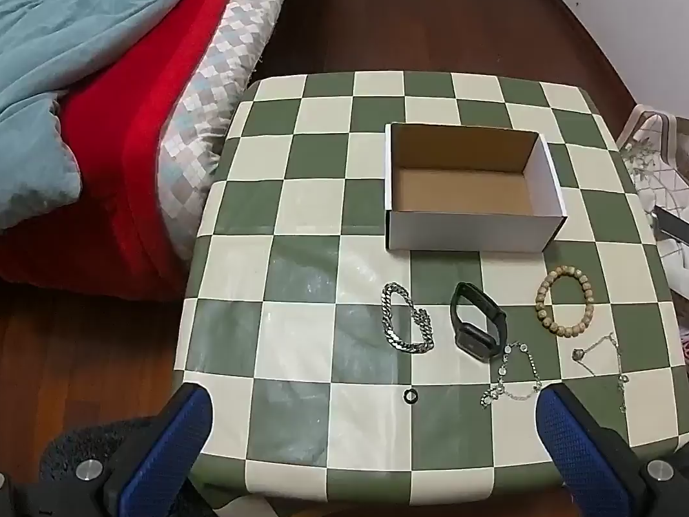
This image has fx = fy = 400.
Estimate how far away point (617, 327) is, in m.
0.37
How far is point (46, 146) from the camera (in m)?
0.39
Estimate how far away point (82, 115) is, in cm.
46.9
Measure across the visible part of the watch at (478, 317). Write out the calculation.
Real size ≈ 6.9 cm
Endpoints: (478, 287), (478, 359)
Size in pixels = 359 - 287 = 72 px
